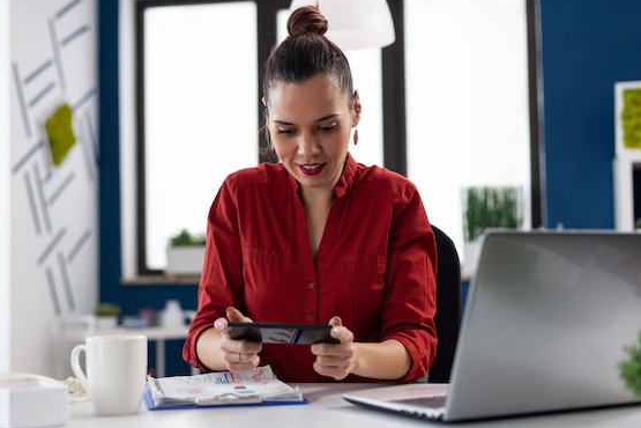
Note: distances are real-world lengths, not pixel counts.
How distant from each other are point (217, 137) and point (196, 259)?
753 millimetres

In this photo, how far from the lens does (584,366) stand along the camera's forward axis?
1.03m

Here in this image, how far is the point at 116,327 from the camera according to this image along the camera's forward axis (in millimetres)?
4323

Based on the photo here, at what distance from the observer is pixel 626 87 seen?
3777 millimetres

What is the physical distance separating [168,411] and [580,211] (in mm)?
3329

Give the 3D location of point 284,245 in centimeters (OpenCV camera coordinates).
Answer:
(-7, 6, 167)

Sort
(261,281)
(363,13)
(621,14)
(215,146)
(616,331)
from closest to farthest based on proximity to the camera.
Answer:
(616,331), (261,281), (363,13), (621,14), (215,146)

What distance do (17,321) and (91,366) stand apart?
3011 mm

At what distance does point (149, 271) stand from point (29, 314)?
0.98 meters

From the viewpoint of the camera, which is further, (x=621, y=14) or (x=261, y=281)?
(x=621, y=14)

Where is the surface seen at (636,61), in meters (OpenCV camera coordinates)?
(1.43, -0.68, 4.09)

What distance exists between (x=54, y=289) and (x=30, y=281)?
252mm

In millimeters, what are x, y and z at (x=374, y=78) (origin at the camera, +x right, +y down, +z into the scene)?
(288, -719, 4798)

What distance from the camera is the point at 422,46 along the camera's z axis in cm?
478

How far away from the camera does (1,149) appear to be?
3902 mm

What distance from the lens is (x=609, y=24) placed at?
162 inches

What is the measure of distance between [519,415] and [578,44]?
11.2 feet

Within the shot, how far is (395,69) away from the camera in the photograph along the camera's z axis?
478 cm

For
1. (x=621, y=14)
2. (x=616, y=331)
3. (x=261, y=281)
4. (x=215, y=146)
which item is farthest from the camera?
(x=215, y=146)

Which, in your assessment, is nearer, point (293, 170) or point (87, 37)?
point (293, 170)

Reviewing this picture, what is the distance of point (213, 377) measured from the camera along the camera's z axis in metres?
1.35

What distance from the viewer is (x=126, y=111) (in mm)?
4874

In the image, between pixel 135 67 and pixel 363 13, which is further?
pixel 135 67
